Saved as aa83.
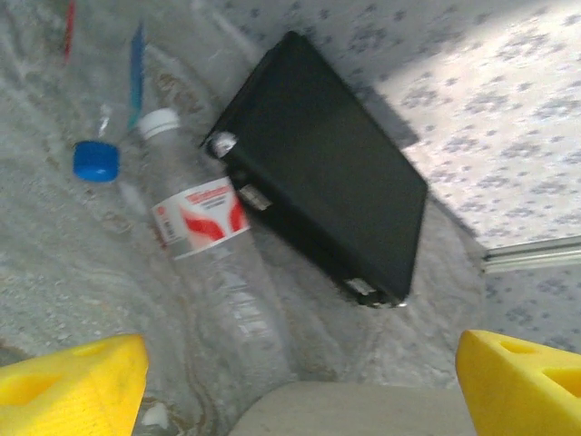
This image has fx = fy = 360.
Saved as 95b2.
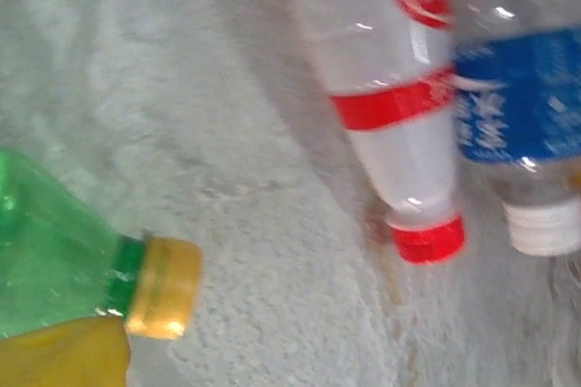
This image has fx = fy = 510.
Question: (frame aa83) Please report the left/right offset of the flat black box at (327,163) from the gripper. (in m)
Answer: right: 0.030

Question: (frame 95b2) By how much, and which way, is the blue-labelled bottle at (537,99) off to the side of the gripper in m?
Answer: right: 0.058

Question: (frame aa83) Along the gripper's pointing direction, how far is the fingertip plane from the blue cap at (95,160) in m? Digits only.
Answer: 0.178

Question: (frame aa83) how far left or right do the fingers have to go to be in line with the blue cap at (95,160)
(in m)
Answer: left: 0.148

